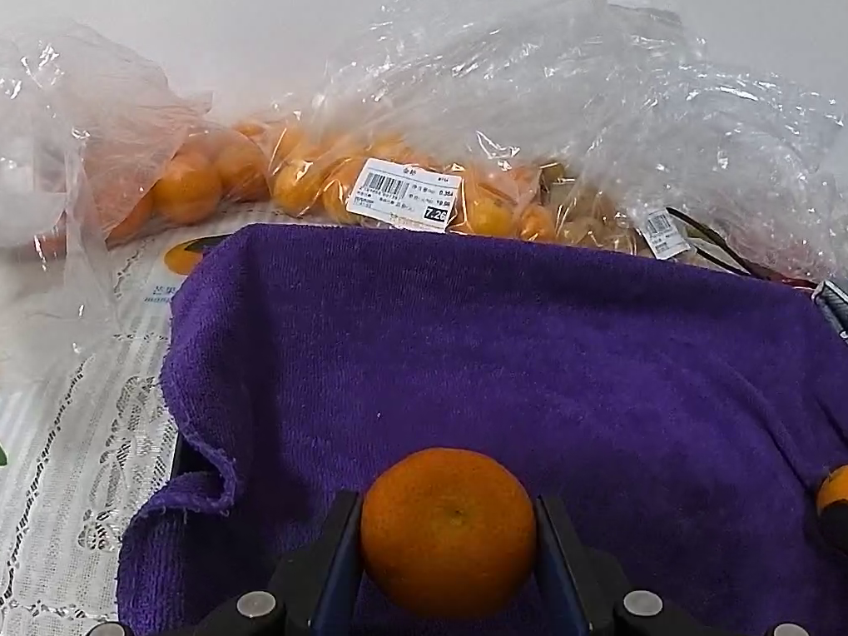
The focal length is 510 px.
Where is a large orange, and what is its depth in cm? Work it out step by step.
Position in the image: (448, 521)
Edges: (360, 533), (535, 533)
Apparent span = 535 - 360 = 175 px
Real span ~ 3.7 cm
Distance from the camera = focal length * real span / apparent span = 510 * 3.7 / 175 = 10.8 cm
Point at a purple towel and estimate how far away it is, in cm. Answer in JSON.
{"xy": [685, 404], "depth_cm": 21.6}
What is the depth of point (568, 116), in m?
0.31
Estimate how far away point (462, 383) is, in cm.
19.8
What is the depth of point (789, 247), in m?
0.33
